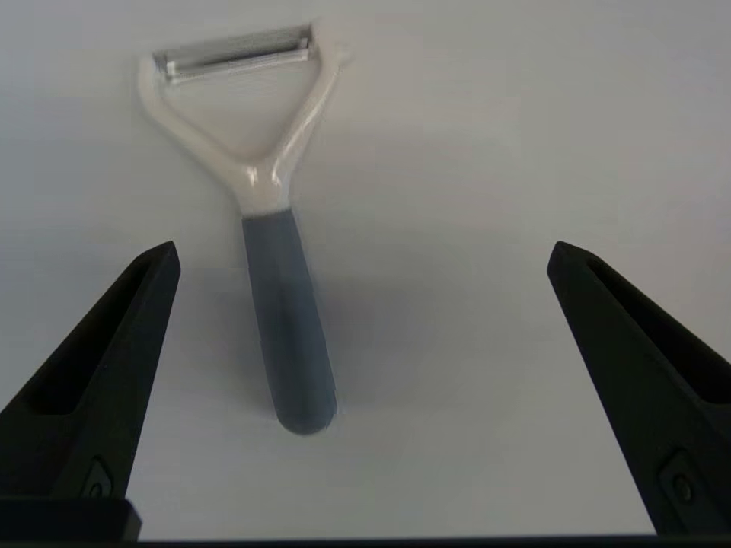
In three-dimensional space, how far apart are the peeler near x=256, y=177 and the grey handle near x=290, y=328? Reply in plain English.

My estimate is 5.6cm.

Does the grey handle near x=290, y=328 fit in 1cm of space side to side?

No.

From the image, estimate how long the grey handle near x=290, y=328 really is. Reply in plain English.

Somewhere around 8.3cm.

